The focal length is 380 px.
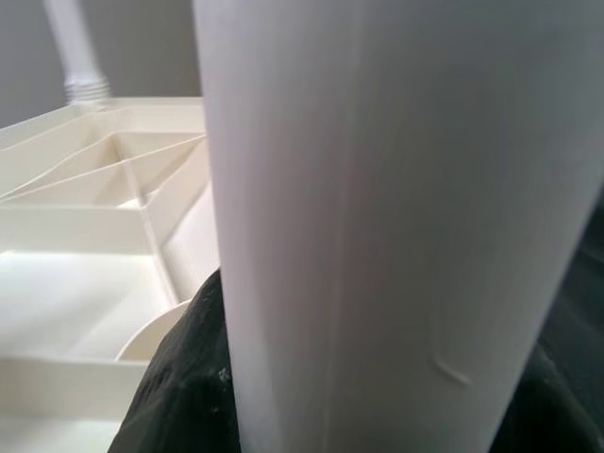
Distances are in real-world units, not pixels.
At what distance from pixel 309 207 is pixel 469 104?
2.4 cm

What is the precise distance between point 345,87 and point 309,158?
10mm

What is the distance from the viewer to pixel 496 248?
5.7 centimetres

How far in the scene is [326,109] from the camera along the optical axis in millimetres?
50

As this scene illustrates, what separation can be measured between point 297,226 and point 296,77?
0.80 inches

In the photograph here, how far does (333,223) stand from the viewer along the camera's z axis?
54 millimetres

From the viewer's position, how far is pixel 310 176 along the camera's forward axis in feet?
0.173

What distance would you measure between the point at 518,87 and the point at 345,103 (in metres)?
0.021

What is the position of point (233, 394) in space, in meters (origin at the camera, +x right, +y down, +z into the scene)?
(-0.011, 0.028, 0.061)

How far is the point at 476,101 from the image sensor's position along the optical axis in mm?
47

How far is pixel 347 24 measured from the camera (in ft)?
0.147

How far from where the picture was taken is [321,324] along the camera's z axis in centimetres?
6.0

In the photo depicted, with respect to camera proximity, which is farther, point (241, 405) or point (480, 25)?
point (241, 405)

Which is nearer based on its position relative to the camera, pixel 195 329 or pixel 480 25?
pixel 480 25

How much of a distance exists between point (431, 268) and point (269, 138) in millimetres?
30

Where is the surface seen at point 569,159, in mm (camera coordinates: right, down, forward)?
(39, -9, 55)

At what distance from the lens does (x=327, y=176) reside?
52 mm

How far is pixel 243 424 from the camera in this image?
6.4cm

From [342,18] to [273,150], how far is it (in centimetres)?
1.9

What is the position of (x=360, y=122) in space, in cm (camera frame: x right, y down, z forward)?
(0.7, -1.3, 4.9)
